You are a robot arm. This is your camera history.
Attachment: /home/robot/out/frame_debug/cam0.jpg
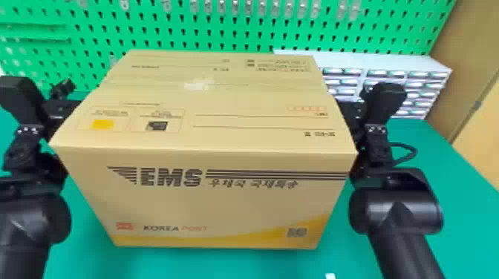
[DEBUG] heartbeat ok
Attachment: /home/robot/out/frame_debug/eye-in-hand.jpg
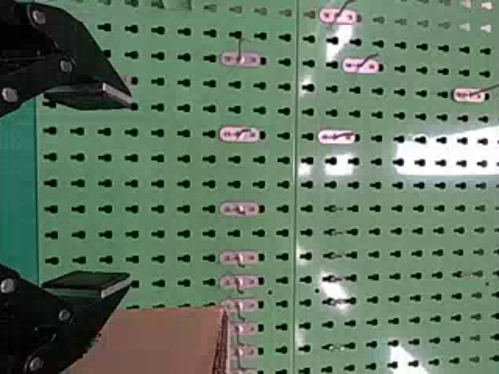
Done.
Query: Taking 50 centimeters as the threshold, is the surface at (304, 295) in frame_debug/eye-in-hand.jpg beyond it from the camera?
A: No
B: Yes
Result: B
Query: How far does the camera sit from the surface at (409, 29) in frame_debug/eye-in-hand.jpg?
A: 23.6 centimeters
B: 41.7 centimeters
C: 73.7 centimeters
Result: C
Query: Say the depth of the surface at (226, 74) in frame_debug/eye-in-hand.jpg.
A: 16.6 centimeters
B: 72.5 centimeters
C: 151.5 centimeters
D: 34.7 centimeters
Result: B
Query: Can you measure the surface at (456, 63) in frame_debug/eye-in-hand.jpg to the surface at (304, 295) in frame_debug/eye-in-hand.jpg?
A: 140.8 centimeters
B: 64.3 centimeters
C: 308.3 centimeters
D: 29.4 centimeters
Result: B
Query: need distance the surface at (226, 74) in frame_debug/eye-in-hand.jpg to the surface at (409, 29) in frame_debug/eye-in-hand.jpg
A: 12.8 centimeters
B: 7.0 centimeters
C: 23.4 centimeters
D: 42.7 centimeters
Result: D
